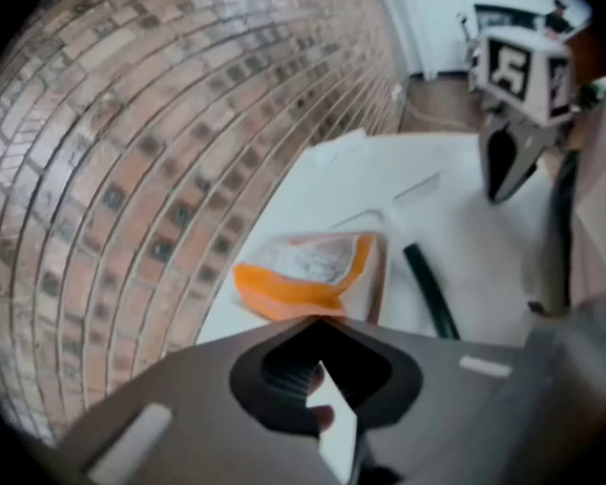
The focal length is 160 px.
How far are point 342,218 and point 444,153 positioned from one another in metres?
0.217

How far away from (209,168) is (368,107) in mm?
848

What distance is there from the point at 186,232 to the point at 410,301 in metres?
0.358

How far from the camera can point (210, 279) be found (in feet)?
0.993

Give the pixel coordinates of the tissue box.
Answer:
(308, 271)

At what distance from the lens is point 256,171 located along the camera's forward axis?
1.106ft

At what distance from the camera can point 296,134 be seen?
0.387 metres

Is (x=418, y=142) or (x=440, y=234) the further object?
(x=418, y=142)

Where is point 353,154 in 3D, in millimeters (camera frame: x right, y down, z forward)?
(106, -186, 300)

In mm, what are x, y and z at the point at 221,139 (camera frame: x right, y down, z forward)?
(-163, -204, 261)

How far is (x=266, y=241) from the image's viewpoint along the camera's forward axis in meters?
0.312

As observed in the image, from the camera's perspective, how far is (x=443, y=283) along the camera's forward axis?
136 mm

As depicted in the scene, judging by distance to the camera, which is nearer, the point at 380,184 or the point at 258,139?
the point at 380,184

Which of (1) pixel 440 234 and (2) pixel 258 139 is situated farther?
(2) pixel 258 139

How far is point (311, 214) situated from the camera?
0.284 meters

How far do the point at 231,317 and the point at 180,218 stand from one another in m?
0.202

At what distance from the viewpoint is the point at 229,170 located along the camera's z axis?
0.958 ft

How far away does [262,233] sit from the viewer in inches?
13.09
